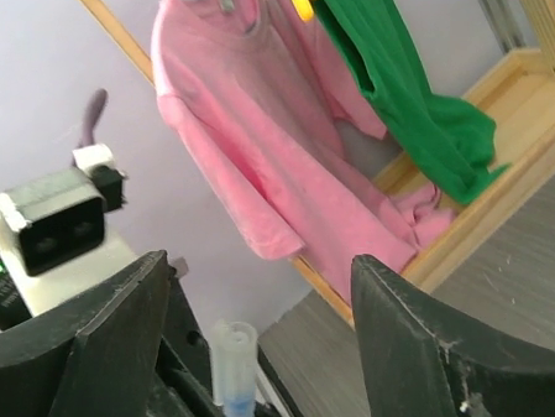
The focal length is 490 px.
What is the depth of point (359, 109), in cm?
76.8
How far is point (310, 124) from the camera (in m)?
0.683
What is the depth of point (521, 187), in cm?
65.8
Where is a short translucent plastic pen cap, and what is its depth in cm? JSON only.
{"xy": [235, 340], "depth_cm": 14.7}
